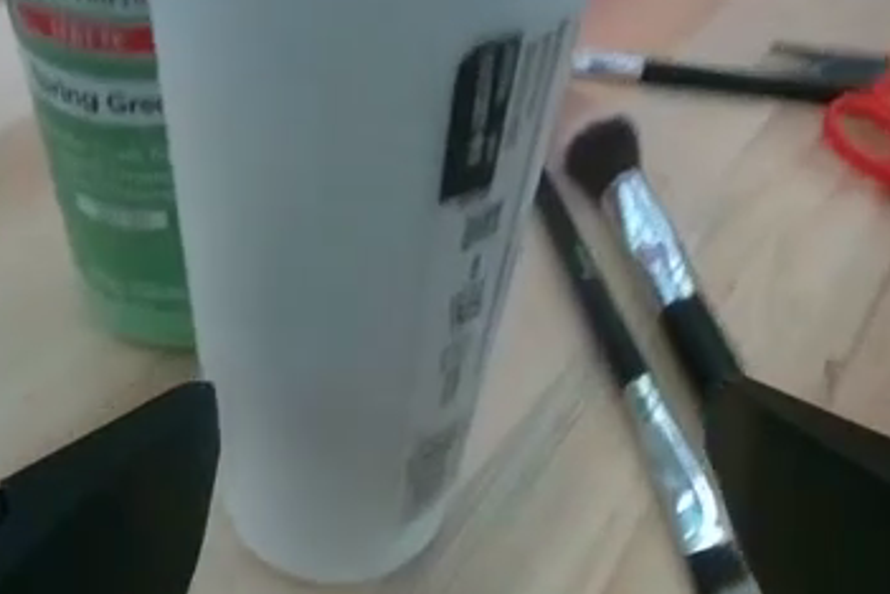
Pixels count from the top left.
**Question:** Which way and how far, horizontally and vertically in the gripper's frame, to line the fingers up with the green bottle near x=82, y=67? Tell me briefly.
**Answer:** Go 6.5 cm left and 3.9 cm up.

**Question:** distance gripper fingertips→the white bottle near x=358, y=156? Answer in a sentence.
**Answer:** The straight-line distance between the gripper tips and the white bottle near x=358, y=156 is 4.2 cm.

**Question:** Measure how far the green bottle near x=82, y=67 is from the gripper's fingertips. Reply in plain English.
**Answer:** Distance from the fingertips to the green bottle near x=82, y=67: 8.9 cm.

